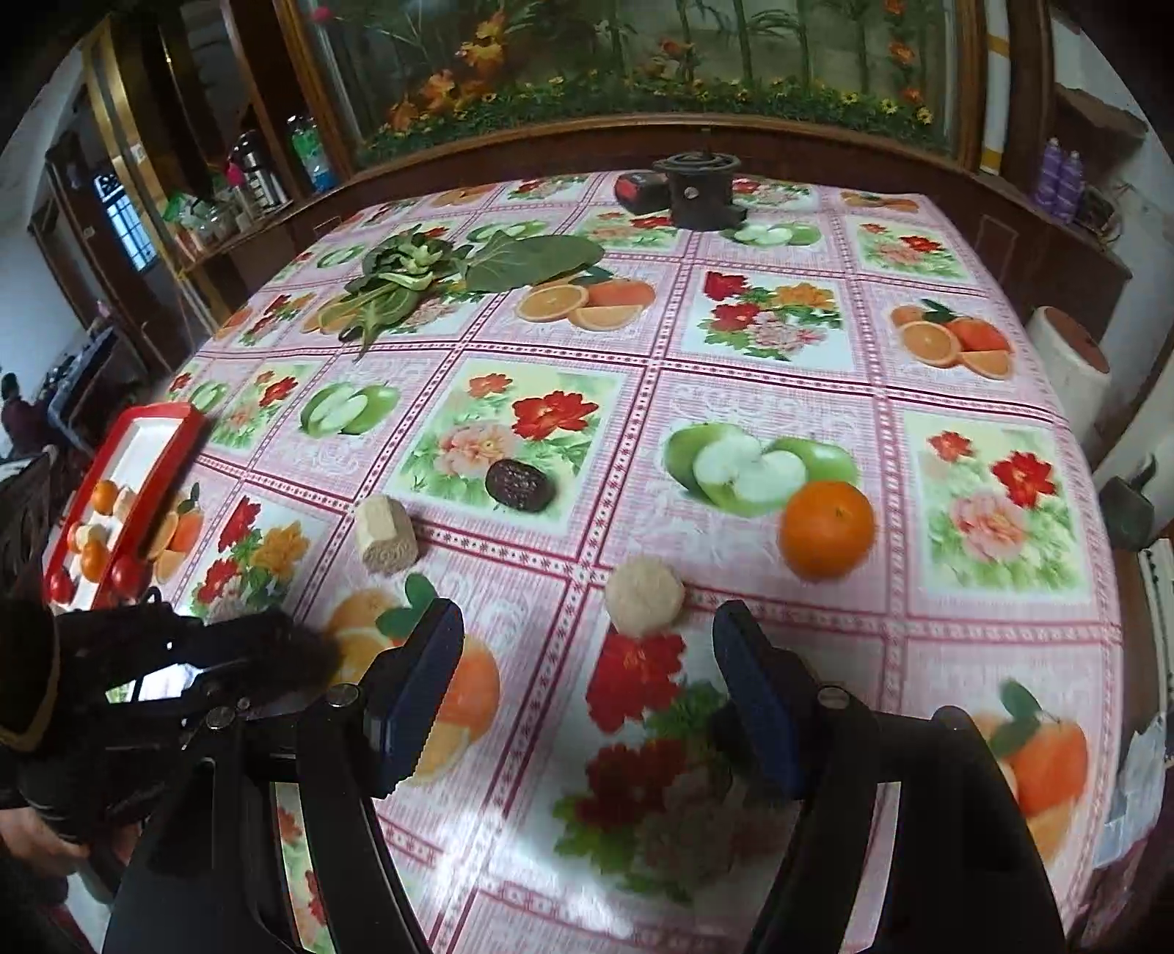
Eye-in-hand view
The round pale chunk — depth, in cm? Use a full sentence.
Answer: Looking through the camera, the round pale chunk is about 13.3 cm away.
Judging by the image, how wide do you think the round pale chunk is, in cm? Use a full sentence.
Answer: A gripper closing on the round pale chunk needs an opening of about 2.4 cm.
